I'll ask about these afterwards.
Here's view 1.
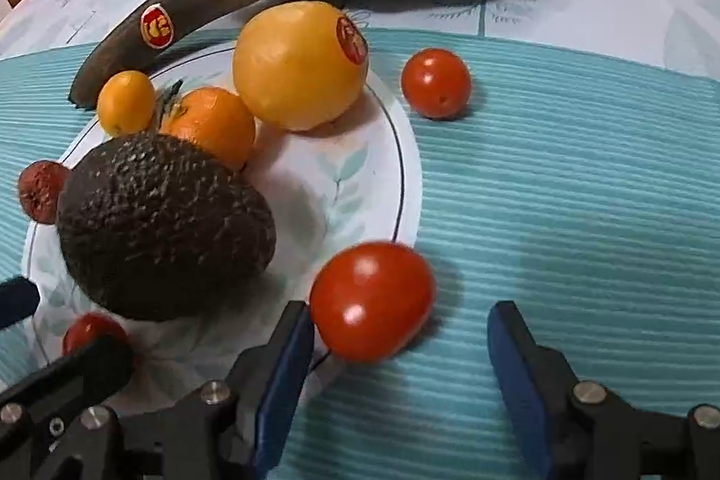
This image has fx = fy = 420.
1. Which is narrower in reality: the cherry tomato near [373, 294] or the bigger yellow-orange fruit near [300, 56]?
The cherry tomato
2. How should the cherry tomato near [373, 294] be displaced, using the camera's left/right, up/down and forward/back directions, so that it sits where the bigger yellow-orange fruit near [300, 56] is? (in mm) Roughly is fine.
28 mm left, 75 mm up, 33 mm forward
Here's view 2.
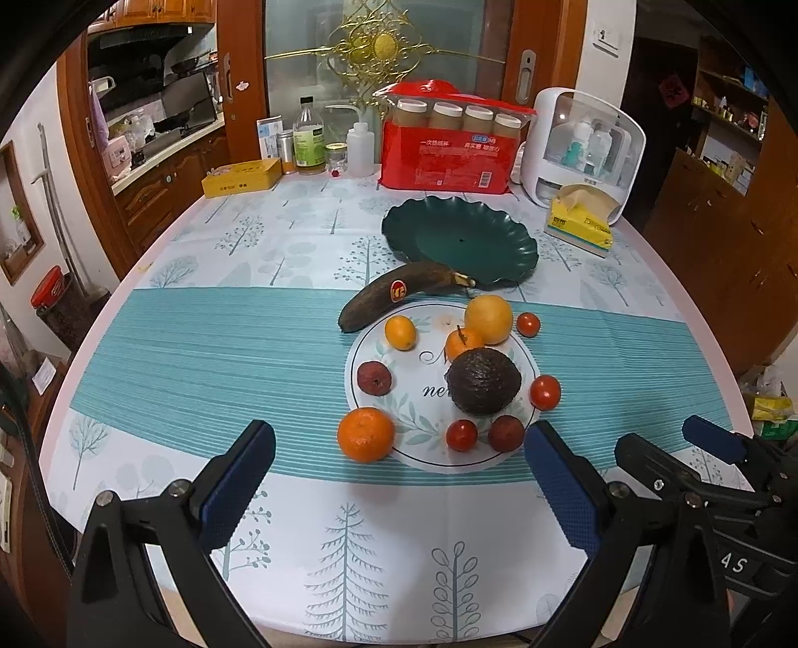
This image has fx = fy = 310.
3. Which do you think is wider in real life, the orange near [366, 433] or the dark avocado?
The dark avocado
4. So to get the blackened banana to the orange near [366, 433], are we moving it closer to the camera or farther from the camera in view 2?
Closer
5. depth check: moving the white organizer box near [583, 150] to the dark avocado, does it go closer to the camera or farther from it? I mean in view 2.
Closer
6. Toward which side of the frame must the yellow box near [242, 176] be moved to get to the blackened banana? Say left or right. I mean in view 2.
Right
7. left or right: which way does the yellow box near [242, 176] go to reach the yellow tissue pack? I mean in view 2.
Right
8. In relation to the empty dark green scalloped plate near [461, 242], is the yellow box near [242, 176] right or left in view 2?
Left
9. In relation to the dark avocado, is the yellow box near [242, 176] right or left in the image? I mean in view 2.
Left
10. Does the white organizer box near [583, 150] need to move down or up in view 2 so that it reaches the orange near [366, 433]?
Down
